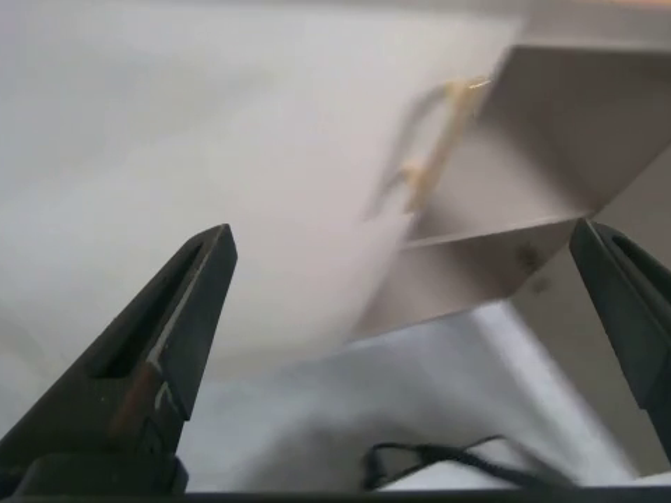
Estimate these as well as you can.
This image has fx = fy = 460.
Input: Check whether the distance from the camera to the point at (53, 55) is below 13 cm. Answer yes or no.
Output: No
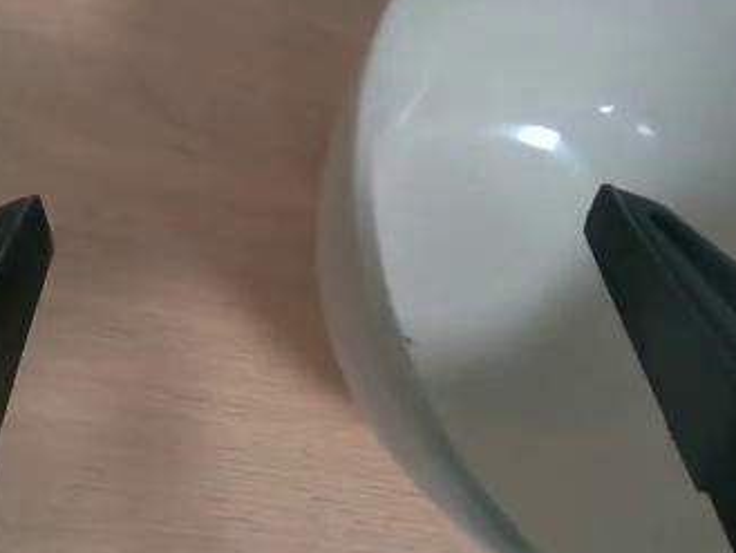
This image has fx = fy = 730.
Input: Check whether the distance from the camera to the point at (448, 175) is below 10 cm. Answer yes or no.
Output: No
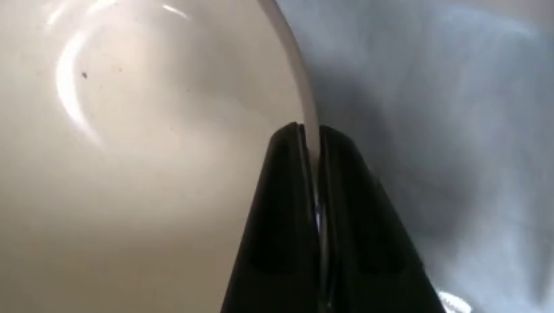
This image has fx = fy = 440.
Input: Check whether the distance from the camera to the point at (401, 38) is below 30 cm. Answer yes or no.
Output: No
